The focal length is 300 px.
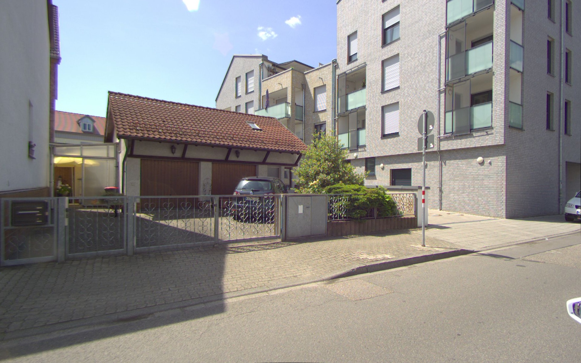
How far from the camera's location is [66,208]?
207 inches

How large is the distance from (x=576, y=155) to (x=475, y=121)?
10458 millimetres

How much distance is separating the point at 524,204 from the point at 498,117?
15.3 ft

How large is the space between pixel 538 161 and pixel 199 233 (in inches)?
697

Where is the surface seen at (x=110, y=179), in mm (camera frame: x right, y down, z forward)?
(-8600, -189, 14066)

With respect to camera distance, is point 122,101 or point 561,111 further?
point 561,111

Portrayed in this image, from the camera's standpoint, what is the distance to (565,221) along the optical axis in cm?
1260

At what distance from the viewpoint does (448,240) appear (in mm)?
8309

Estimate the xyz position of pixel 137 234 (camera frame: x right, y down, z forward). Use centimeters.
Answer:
(-391, 123, 748)

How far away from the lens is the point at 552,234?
394 inches

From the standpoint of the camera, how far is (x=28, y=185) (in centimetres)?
844

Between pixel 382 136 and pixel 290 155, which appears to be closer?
pixel 290 155

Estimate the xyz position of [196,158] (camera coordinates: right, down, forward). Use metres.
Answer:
(-4.35, -1.11, 13.52)

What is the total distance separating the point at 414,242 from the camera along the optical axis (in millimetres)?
7478

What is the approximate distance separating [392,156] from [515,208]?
22.7 ft

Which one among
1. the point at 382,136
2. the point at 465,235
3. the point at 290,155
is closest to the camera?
the point at 465,235

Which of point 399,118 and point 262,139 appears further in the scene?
point 399,118

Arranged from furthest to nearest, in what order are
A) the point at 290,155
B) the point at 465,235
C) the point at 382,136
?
the point at 382,136, the point at 290,155, the point at 465,235

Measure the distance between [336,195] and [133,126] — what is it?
8.16 metres

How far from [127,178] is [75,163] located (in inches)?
134

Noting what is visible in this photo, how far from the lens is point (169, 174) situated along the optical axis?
13.2 meters

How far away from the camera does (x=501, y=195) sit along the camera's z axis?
1371cm

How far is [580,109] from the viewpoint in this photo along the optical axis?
66.0 feet
